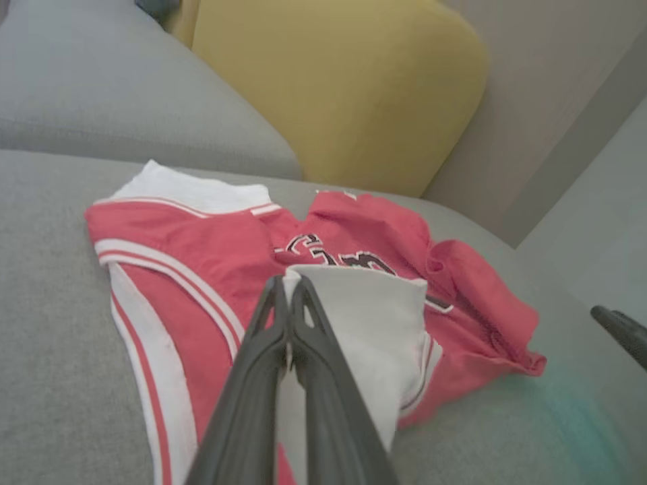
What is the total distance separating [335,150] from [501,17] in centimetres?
47.4

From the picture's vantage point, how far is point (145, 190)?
0.28 metres

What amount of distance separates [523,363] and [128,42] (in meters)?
1.02

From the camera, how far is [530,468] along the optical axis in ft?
0.73

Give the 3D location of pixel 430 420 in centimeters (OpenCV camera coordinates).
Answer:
(6.8, 11.4, 21.1)

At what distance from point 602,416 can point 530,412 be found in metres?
0.12

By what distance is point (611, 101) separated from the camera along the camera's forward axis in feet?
2.25

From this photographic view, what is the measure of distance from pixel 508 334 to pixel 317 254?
0.521 ft

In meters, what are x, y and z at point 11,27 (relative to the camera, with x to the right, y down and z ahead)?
(-0.664, -0.464, 0.619)

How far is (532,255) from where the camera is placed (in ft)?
3.06

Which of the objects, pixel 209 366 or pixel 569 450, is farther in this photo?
pixel 569 450

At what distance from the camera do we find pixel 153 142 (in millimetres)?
480

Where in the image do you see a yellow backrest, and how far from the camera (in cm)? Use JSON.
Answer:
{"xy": [341, 88], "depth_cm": 66.2}

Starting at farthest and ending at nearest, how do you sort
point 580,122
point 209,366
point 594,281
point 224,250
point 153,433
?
point 594,281 → point 580,122 → point 224,250 → point 209,366 → point 153,433

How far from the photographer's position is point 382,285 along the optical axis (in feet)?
0.47

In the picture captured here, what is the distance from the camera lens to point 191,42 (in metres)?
1.32

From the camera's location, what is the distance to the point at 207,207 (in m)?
0.29

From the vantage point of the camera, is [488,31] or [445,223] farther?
[488,31]
